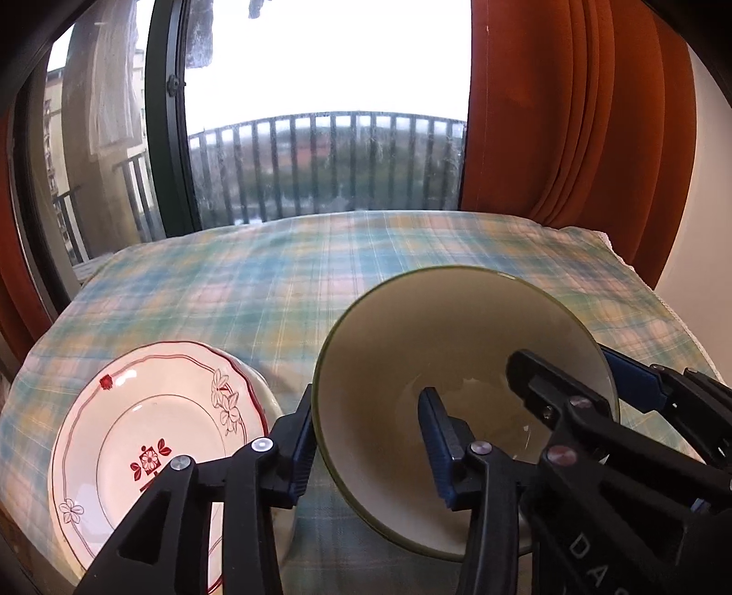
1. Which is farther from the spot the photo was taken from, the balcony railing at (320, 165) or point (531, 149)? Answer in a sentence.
The balcony railing at (320, 165) is the more distant one.
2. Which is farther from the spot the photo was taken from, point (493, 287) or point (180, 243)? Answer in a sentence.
Point (180, 243) is the more distant one.
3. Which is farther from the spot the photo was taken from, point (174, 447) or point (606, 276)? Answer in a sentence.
Point (606, 276) is the more distant one.
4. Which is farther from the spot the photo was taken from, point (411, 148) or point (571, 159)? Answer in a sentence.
Point (411, 148) is the more distant one.
